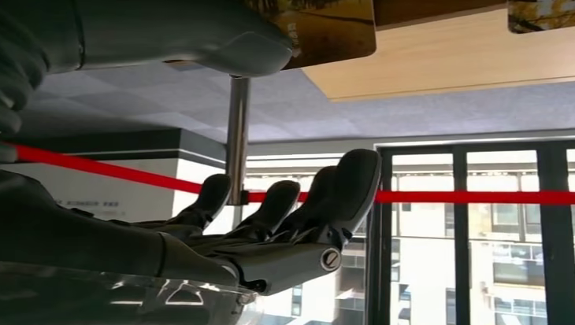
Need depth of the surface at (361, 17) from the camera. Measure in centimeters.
11.1
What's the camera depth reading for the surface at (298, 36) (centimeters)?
11.6
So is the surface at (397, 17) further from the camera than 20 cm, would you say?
No
